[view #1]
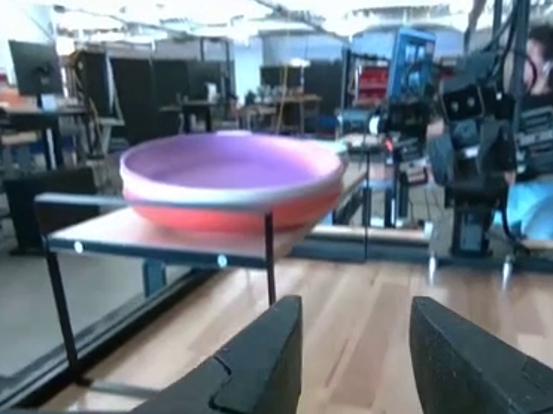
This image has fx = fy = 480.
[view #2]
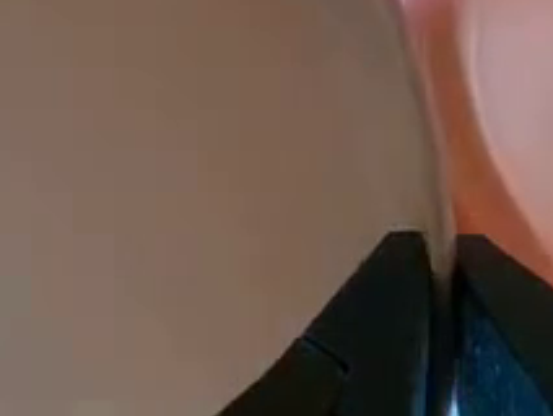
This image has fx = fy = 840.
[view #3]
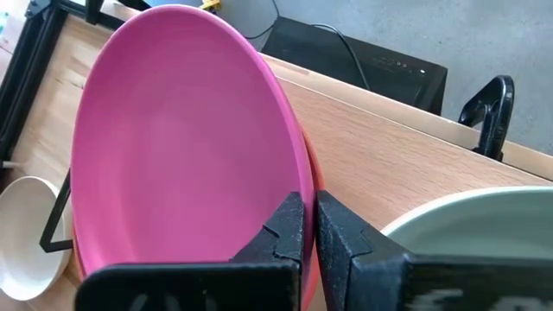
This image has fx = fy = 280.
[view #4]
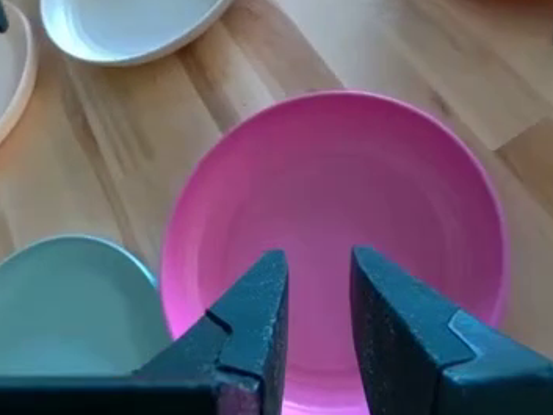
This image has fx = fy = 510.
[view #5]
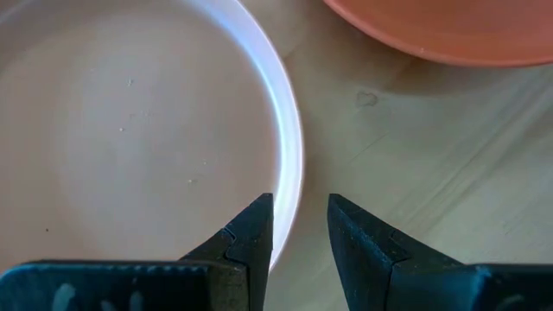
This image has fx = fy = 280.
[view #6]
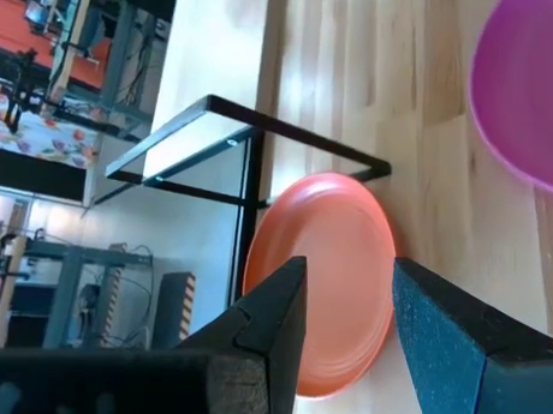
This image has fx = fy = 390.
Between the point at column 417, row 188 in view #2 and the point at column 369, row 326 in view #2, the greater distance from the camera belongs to the point at column 417, row 188 in view #2.
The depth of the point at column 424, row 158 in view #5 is 0.14m.
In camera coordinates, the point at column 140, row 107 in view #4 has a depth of 0.39m.
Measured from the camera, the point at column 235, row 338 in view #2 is 0.13m away.
